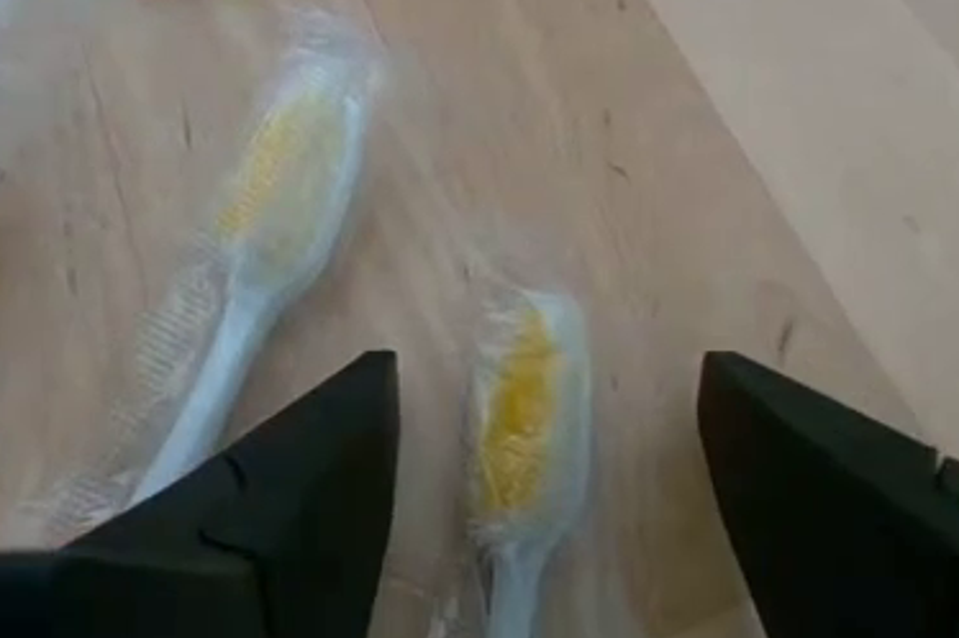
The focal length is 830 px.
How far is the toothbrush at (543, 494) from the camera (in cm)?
10.6
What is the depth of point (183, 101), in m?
0.128
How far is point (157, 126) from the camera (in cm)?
12.6
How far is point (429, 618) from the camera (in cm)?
9.9
